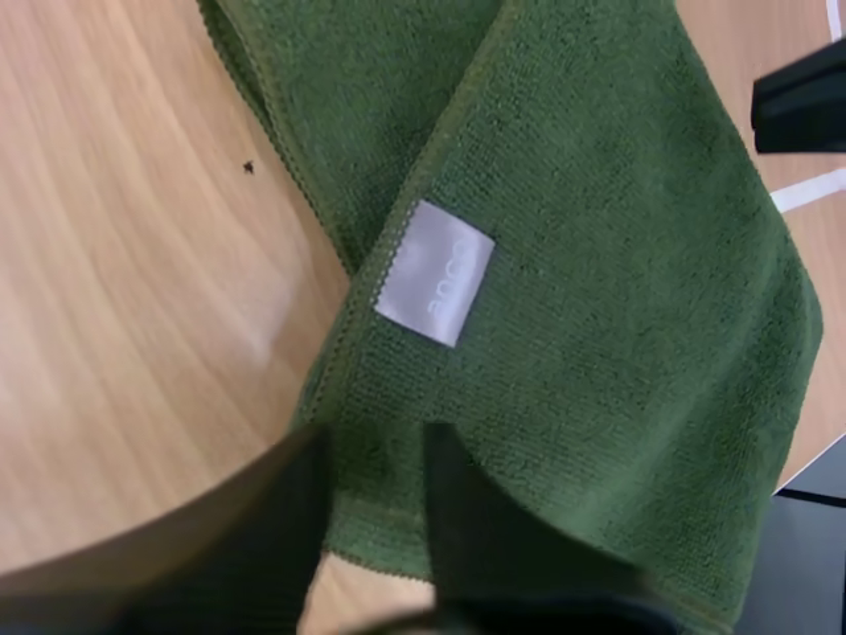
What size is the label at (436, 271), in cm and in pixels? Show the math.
Real size ≈ 3.2 cm
Endpoints: (412, 330), (459, 219)
Size in the image = √((459 − 412)² + (330 − 219)²) = 121 px
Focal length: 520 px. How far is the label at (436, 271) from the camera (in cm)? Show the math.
Distance from the camera = focal length × real size / size in the image = 520 × 3.2 / 121 = 13.8 cm
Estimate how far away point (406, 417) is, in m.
0.137
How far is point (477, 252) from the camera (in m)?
0.143
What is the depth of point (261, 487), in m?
0.085
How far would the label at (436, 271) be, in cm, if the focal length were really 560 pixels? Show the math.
Distance from the camera = focal length × real size / size in the image = 560 × 3.2 / 121 = 14.8 cm
